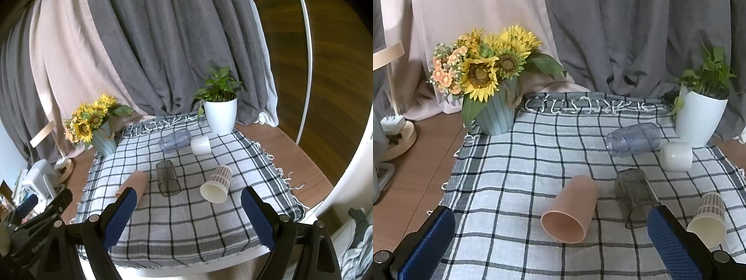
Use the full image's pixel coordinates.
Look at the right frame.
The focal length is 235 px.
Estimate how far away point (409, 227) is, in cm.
37.4
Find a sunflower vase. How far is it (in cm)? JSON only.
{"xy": [495, 111], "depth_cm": 57.2}
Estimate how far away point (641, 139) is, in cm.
52.4
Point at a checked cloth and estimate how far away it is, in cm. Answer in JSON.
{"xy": [539, 278], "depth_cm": 30.7}
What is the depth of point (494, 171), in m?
0.503
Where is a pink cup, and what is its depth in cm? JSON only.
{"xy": [571, 212], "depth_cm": 33.1}
